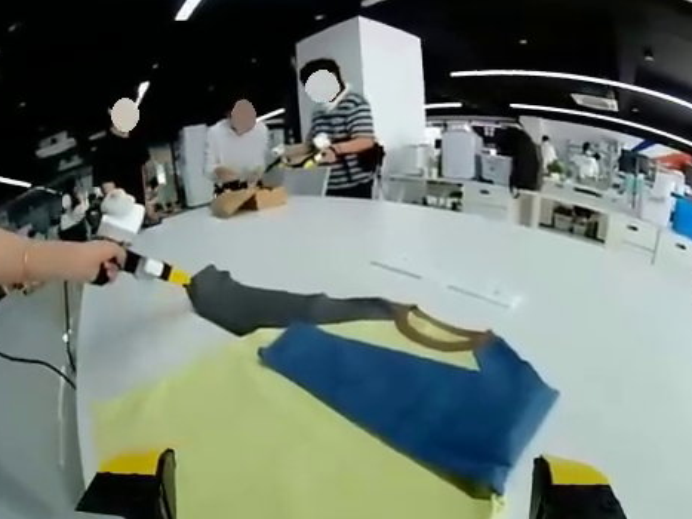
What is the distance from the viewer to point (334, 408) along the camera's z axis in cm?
26.6

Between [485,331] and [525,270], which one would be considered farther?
[525,270]

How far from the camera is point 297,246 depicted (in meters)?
0.769

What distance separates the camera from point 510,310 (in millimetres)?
413

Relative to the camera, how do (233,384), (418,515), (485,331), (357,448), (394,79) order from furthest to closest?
(394,79) → (485,331) → (233,384) → (357,448) → (418,515)

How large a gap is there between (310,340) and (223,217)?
3.731 ft

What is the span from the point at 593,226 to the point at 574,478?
15.727 ft

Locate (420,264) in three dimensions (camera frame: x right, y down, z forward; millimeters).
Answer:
(144, 8, 600)

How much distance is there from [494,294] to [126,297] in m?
0.727

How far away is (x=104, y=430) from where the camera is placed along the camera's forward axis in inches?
8.81

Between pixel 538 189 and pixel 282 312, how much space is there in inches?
87.68

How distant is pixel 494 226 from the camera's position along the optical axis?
88.6 centimetres

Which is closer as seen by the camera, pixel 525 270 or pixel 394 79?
pixel 525 270

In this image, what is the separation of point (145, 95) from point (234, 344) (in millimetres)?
4850

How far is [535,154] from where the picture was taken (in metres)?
1.858

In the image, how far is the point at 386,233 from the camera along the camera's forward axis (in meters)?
0.830

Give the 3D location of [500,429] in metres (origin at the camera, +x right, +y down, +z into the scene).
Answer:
(0.131, 0.138, 0.212)

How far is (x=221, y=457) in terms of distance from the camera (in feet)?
0.694

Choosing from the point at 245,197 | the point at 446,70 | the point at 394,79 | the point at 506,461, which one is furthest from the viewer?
the point at 446,70

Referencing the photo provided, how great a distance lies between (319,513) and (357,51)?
3171 mm

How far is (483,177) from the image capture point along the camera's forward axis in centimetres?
223.5

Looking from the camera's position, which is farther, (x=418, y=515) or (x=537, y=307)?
(x=537, y=307)

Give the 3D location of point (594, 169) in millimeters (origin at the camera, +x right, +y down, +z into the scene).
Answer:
(3915, -1632, 3714)
